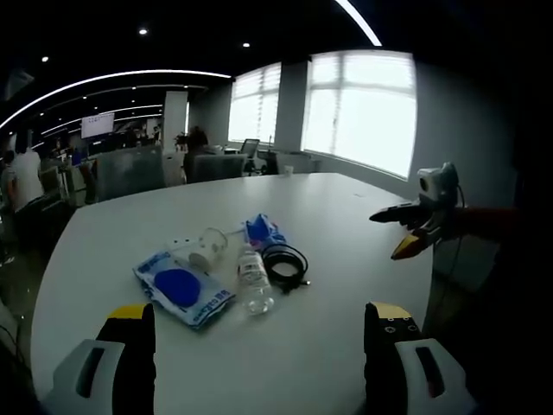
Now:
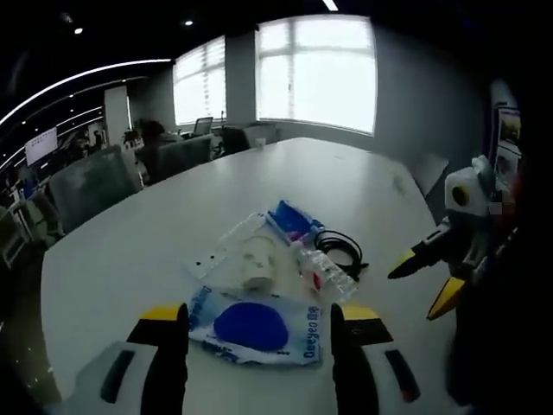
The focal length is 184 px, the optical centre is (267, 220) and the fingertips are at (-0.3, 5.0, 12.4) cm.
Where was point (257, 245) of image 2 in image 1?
[209, 234]
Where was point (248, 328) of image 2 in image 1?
[174, 284]
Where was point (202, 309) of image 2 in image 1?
[156, 264]
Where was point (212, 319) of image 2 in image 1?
[157, 271]
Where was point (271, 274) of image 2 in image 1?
[209, 256]
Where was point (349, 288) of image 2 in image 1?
[270, 293]
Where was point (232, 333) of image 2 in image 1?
[163, 283]
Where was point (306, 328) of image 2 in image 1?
[208, 301]
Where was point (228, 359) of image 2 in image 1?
[148, 294]
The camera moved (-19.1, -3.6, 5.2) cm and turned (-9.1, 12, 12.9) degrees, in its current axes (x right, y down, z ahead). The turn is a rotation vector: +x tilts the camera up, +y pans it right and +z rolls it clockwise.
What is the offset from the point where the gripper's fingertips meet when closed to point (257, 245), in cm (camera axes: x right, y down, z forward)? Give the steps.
In image 1: (209, 234)
Lens distortion: small
Without the rotation = (209, 234) rotated by (9.1, -12, -12.9) degrees = (165, 223)
Shift in x = 165 − 257 = -92 px
Pixels from centre = 165 − 267 = -102 px
Depth = (focal length × move right − pixels from centre × move ahead) ÷ shift = (184 × (-19.1) − (-102) × 5.2) ÷ (-92) = (-3514.4 − (-530.4)) ÷ (-92) = -2984 ÷ (-92) = 32.4 cm
Right of the camera = (x − centre x) × depth ÷ focal length = (257 − 267) × 32.4 ÷ 184 = -1.8 cm
Down from the camera = (y − centre y) × depth ÷ focal length = (245 − 220) × 32.4 ÷ 184 = 4.4 cm
From the fingertips = (right, down, depth) − fingertips = (-1.8, 4.4, 32.4) − (-0.3, 5.0, 12.4) = (-1.5, -0.6, 20.0) cm
Between the fingers? no
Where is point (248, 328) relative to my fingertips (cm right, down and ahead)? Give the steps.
In image 1: (174, 284)
Lens distortion: too large to triangulate
Depth ≈ 24.0 cm
Right of the camera ≈ -2.8 cm
Down from the camera ≈ 16.0 cm
From the fingertips = (right, down, depth) − fingertips = (-2.8, 16.0, 24.0) − (-0.3, 5.0, 12.4) = (-2.5, 11.0, 11.6) cm
Between the fingers? no
